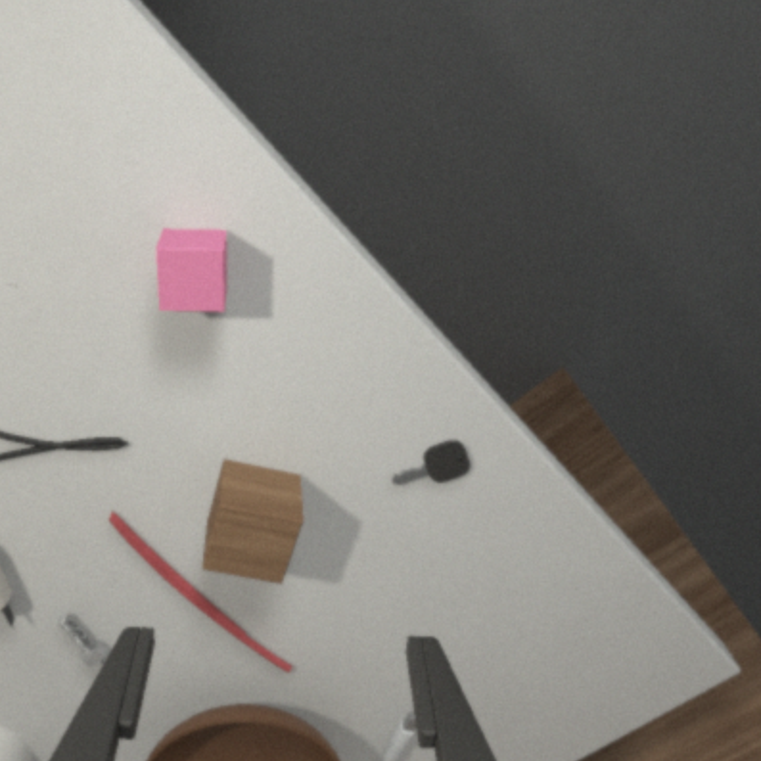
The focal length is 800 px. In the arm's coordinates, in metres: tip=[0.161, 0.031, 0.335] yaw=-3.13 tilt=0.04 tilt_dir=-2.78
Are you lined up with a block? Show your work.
Block: pixel (192, 269)
Going straight down, the gripper lands at: (271, 206)
Offset right in the image ≈ -0.035 m
Offset up in the image ≈ -0.022 m
Image right, in the arm's axes = (cos(yaw), sin(yaw)) = (cos(-3.13), sin(-3.13)) = (-1.000, -0.012)
Image up, in the arm's axes = (-sin(yaw), cos(yaw)) = (0.012, -1.000)
Move = offset right × image right + offset up × image up = -0.035 × (-1.000, -0.012) + (-0.022) × (0.012, -1.000) = (0.035, 0.022) m
New position = tip + move = (0.161, 0.031) + (0.035, 0.022) = (0.196, 0.053) m
Distance to move = √(0.035² + 0.022²) = 0.041 m
Lined up (within 0.02 m)? 0.041 ≥ 0.02, so no
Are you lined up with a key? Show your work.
Key: pixel (438, 464)
Going straight down, the gripper lands at: (271, 206)
Offset right in the image ≈ 0.098 m
Offset up in the image ≈ -0.145 m
Image right, in the arm's axes = (cos(yaw), sin(yaw)) = (cos(-3.13), sin(-3.13)) = (-1.000, -0.012)
Image up, in the arm's axes = (-sin(yaw), cos(yaw)) = (0.012, -1.000)
Move = offset right × image right + offset up × image up = 0.098 × (-1.000, -0.012) + (-0.145) × (0.012, -1.000) = (-0.100, 0.144) m
New position = tip + move = (0.161, 0.031) + (-0.100, 0.144) = (0.061, 0.175) m
Distance to move = √((-0.100)² + 0.144²) = 0.175 m
Lined up (within 0.02 m)? 0.175 ≥ 0.02, so no
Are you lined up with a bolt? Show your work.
Bolt: pixel (83, 641)
Going straight down, the gripper lands at: (271, 206)
Offset right in the image ≈ -0.114 m
Offset up in the image ≈ -0.279 m
Image right, in the arm's axes = (cos(yaw), sin(yaw)) = (cos(-3.13), sin(-3.13)) = (-1.000, -0.012)
Image up, in the arm's axes = (-sin(yaw), cos(yaw)) = (0.012, -1.000)
Move = offset right × image right + offset up × image up = -0.114 × (-1.000, -0.012) + (-0.279) × (0.012, -1.000) = (0.111, 0.280) m
New position = tip + move = (0.161, 0.031) + (0.111, 0.280) = (0.272, 0.311) m
Distance to move = √(0.111² + 0.280²) = 0.301 m
Lined up (within 0.02 m)? 0.301 ≥ 0.02, so no
